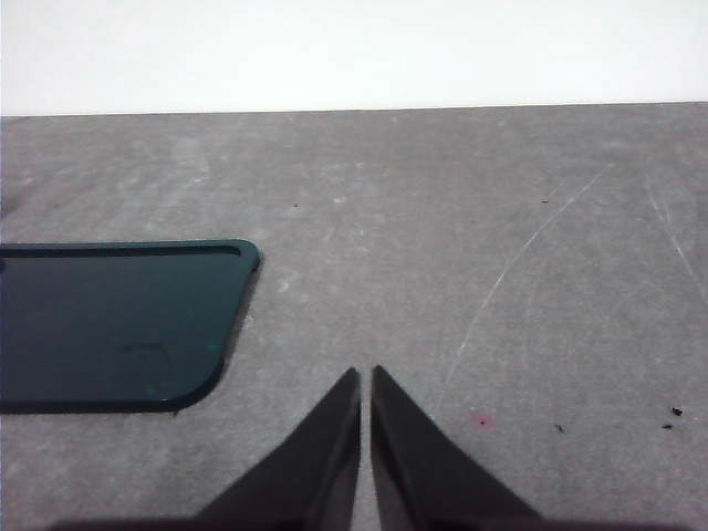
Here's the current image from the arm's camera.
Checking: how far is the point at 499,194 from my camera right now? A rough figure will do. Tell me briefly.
Maybe 47cm.
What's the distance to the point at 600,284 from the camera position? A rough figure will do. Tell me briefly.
About 35cm from the camera.
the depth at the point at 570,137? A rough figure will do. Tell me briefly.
Maybe 58cm.
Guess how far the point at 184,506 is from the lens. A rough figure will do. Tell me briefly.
22cm or so.
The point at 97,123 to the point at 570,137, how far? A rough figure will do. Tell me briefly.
Just about 61cm.
